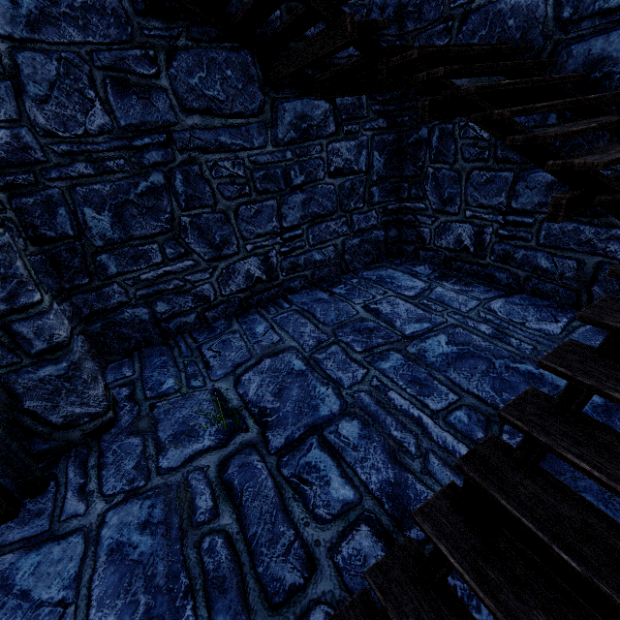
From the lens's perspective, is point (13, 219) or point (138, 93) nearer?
point (13, 219)

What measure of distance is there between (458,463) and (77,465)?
355 centimetres

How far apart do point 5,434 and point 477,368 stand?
464 cm

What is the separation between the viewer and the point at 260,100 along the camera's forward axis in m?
4.44

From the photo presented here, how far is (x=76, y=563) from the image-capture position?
7.73 feet

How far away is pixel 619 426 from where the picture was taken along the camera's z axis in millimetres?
2721

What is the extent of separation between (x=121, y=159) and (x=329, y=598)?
16.1 ft

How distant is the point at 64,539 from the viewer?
8.29 feet

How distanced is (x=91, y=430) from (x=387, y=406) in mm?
3206

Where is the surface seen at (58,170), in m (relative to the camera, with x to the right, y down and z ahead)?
(-2.97, -1.65, 3.66)

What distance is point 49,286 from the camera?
3783mm

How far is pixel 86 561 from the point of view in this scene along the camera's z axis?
2.36 metres

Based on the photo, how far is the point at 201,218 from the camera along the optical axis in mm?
4637

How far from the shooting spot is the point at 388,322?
183 inches

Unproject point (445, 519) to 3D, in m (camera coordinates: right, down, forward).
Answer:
(0.73, 1.14, 1.68)

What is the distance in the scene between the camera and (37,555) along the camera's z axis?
2443 mm

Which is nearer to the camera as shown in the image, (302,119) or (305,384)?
(305,384)

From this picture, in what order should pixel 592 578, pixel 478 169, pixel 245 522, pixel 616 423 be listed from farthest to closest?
pixel 478 169
pixel 616 423
pixel 245 522
pixel 592 578

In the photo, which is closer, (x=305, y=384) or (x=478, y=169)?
(x=305, y=384)

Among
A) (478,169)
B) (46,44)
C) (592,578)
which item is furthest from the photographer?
(478,169)

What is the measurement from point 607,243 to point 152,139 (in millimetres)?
5787

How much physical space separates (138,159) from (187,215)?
34.8 inches

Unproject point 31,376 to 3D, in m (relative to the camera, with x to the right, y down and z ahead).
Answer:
(-2.61, 0.62, 2.90)
